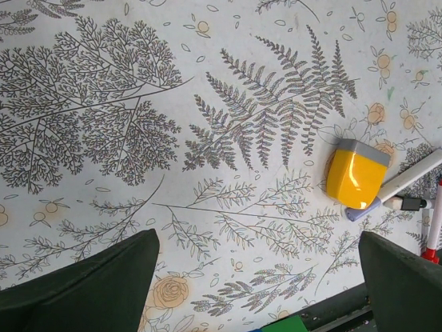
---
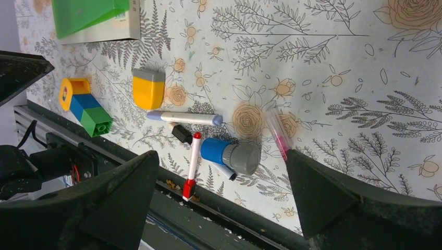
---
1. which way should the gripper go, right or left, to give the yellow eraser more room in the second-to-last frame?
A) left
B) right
A
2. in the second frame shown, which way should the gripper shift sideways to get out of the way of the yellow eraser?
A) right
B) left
A
